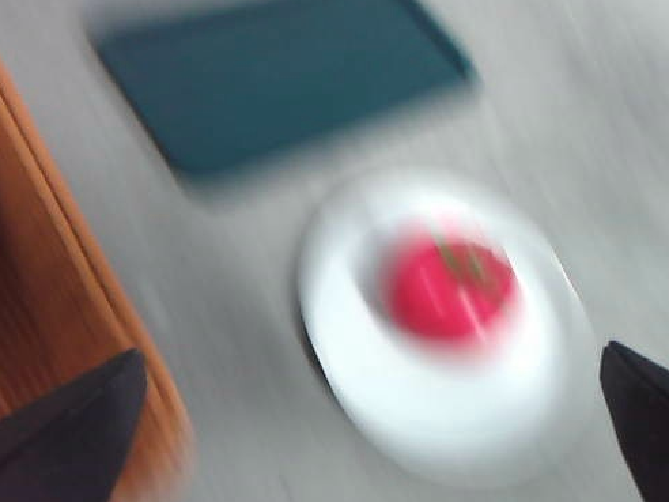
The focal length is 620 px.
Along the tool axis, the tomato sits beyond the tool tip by 21 centimeters.
